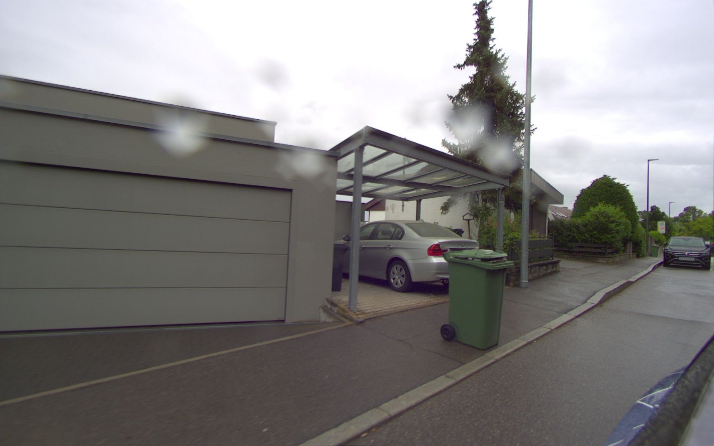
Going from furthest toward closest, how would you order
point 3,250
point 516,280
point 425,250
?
point 516,280, point 425,250, point 3,250

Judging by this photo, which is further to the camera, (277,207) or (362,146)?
(277,207)

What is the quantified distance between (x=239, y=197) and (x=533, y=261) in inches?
286

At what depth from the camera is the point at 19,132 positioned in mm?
4788

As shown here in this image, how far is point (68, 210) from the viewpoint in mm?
5019

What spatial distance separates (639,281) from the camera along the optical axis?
10772mm

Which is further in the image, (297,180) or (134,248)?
(297,180)

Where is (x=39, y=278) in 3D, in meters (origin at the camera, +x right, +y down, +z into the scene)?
(-4.13, 0.76, 4.87)

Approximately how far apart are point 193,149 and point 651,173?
3724 centimetres

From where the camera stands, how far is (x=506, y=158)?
11448mm

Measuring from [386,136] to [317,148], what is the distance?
1.31 meters

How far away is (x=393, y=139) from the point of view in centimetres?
581

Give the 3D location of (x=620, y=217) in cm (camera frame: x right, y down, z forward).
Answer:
(1250, -5, 1720)

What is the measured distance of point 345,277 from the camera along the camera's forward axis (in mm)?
8884

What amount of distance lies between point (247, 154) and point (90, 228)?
2388 millimetres

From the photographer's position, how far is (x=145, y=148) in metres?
5.34

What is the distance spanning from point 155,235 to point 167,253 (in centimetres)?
30

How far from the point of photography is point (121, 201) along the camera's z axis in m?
5.27

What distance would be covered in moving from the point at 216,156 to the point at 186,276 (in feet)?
5.95

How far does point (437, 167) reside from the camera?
308 inches

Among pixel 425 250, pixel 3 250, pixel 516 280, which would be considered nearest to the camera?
pixel 3 250

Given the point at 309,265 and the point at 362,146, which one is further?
the point at 309,265

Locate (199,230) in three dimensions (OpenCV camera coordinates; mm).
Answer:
(-2344, 170, 5672)
